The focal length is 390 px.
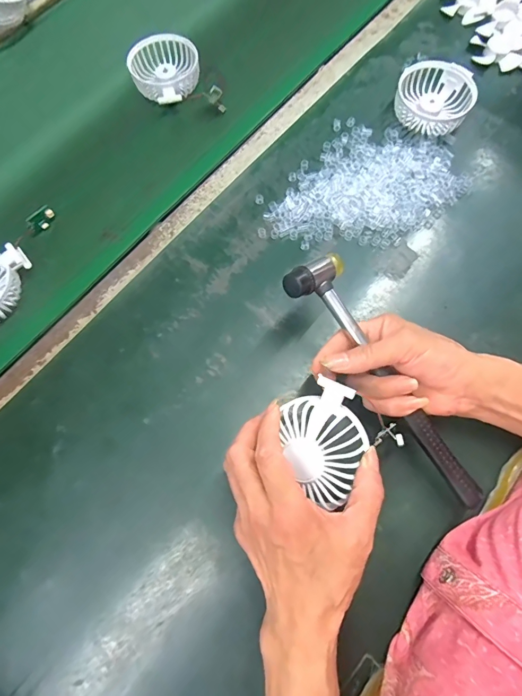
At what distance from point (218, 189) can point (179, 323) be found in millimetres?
174

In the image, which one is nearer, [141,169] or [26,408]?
[26,408]

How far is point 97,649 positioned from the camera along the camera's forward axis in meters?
0.309

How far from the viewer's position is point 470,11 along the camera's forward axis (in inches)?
20.49

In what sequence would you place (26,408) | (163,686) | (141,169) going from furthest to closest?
1. (141,169)
2. (26,408)
3. (163,686)

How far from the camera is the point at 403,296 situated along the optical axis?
40.2 cm

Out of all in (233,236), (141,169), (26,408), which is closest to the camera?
(26,408)

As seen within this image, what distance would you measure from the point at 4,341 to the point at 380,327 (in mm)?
378

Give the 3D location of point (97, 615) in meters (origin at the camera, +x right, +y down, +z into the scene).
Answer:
(-0.134, 0.220, 0.317)

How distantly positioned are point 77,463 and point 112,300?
16.5 centimetres

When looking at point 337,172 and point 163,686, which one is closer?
point 163,686

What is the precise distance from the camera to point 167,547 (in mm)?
334

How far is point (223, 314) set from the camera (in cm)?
40.0

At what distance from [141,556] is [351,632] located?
7.26 inches

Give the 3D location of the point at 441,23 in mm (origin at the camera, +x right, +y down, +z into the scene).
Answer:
(246, -443, 525)

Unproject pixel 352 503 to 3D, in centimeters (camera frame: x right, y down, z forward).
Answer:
(6.3, 10.6, 26.4)

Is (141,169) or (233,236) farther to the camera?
(141,169)

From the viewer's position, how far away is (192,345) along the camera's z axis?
0.389 m

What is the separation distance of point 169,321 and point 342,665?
1.094 ft

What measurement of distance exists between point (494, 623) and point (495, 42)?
0.646 meters

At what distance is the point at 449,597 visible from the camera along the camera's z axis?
10.58 inches

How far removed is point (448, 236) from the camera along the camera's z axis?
425mm

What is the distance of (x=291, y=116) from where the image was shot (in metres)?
0.480
